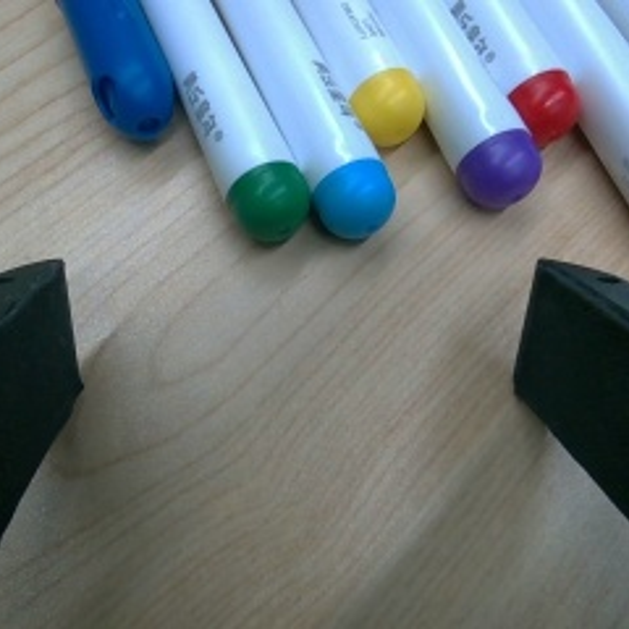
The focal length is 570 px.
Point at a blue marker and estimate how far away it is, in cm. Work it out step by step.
Position in the image: (108, 27)
Endpoints: (86, 78), (160, 50)
Apparent size = sqrt((160 - 86)^2 + (78 - 50)^2) = 79 px
True size: about 1.6 cm
Depth = focal length * true size / apparent size = 570 * 1.6 / 79 = 11.5 cm
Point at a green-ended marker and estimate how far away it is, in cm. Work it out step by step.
Position in the image: (260, 179)
Endpoints: (194, 130), (259, 96)
Apparent size = sqrt((259 - 194)^2 + (130 - 96)^2) = 73 px
True size: about 1.4 cm
Depth = focal length * true size / apparent size = 570 * 1.4 / 73 = 10.9 cm
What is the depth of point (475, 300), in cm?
10.8
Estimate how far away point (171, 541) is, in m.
0.090
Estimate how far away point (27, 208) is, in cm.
11.5
